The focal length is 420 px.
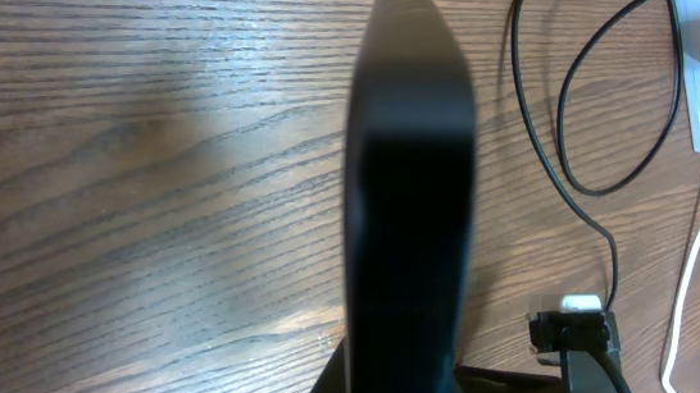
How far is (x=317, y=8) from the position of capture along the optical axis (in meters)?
0.222

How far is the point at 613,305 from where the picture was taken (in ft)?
1.361

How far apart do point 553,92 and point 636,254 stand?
8.88 inches

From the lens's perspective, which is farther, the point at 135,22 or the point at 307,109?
the point at 307,109

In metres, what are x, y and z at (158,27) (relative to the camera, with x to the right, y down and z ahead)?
(-0.085, -0.076, 0.192)

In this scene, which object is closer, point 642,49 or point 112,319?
point 112,319

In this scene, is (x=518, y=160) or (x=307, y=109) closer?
(x=307, y=109)

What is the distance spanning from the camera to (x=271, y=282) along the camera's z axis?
23.9 centimetres

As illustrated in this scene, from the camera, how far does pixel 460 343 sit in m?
0.320

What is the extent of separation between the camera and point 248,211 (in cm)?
22.6

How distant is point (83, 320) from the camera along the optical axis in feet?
0.657

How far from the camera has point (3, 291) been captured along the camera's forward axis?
18.5cm

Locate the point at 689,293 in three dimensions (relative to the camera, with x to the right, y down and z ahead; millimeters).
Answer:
(423, 121, 491)

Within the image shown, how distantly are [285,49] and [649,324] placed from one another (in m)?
0.506

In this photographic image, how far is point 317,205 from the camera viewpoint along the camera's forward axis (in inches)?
9.58

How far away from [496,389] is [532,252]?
5.27 inches

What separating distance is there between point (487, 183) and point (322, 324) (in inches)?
6.03

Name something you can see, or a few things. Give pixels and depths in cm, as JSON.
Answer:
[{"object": "phone", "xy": [408, 196], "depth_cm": 4.3}]
